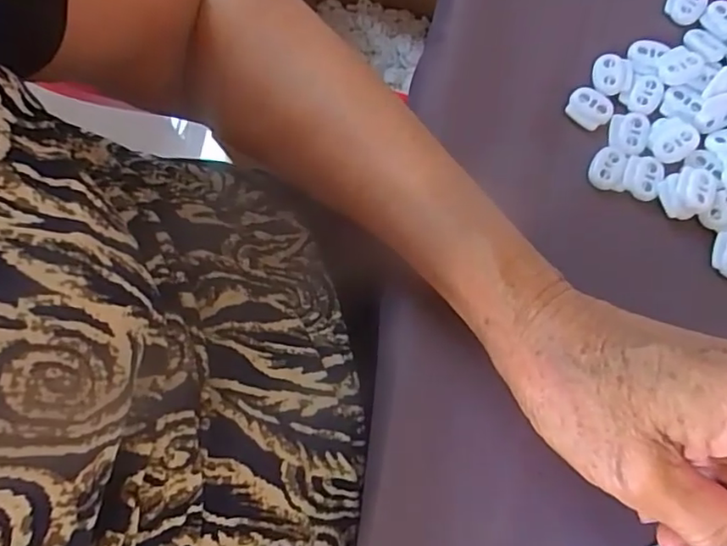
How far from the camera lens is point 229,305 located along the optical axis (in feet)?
0.884

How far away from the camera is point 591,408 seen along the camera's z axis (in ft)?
0.623

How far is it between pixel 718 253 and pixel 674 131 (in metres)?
0.062

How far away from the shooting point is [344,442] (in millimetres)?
281

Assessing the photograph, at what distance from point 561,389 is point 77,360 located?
150mm

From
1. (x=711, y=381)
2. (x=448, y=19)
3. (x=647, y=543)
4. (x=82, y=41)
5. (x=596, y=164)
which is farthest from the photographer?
(x=448, y=19)

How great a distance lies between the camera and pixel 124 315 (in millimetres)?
195

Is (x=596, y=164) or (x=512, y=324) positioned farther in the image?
(x=596, y=164)

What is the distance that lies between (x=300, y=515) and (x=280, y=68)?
19.4 cm

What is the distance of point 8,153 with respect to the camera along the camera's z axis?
7.15 inches

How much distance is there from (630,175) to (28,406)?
259 mm

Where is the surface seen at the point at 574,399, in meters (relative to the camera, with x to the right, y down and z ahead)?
(0.070, 0.042, 0.192)

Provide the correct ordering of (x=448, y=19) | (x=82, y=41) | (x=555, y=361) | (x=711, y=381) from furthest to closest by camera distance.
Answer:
(x=448, y=19)
(x=82, y=41)
(x=555, y=361)
(x=711, y=381)

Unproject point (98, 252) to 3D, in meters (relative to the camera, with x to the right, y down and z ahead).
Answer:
(-0.083, -0.007, 0.191)

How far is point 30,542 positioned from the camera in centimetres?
17.4

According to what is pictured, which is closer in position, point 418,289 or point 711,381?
point 711,381

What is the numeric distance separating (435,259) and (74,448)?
0.134 metres

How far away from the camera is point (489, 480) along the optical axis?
0.265 m

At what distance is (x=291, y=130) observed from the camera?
25.3cm

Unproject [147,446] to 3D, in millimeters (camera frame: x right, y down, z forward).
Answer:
(-73, 59, 208)

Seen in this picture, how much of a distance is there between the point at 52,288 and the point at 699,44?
0.307 meters

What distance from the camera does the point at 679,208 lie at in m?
0.266

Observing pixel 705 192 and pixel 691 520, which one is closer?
pixel 691 520
